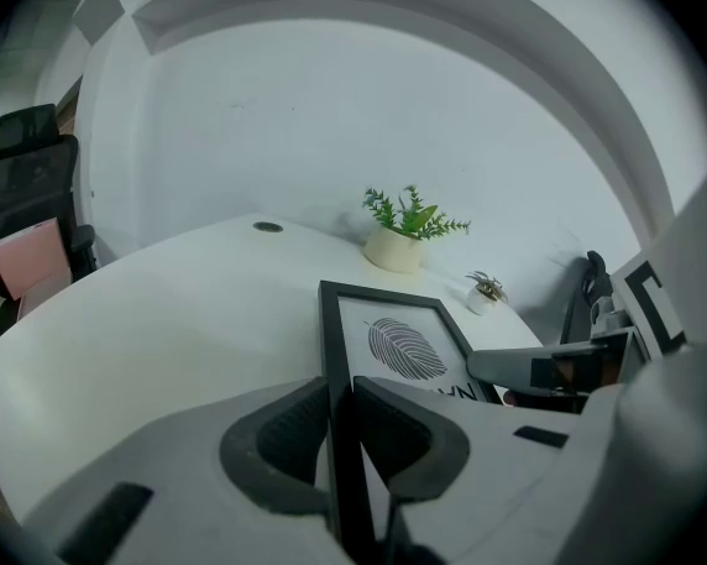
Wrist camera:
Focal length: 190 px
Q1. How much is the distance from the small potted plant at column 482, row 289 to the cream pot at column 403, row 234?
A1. 19.1 cm

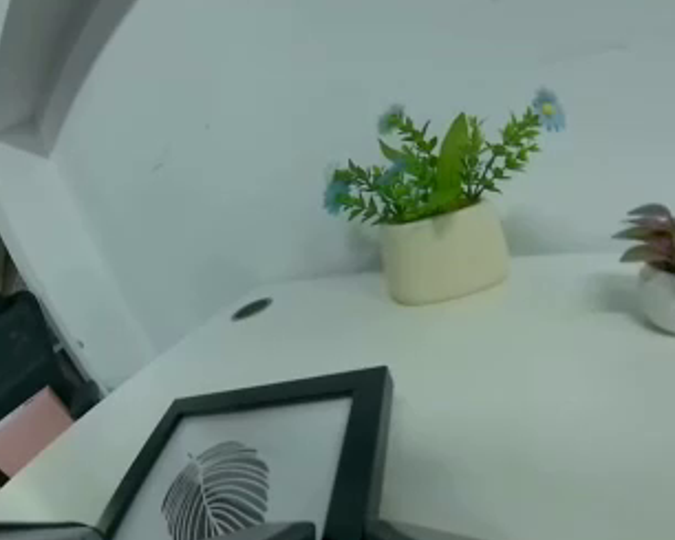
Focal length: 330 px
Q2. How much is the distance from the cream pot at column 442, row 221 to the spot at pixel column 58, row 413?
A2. 111.8 cm

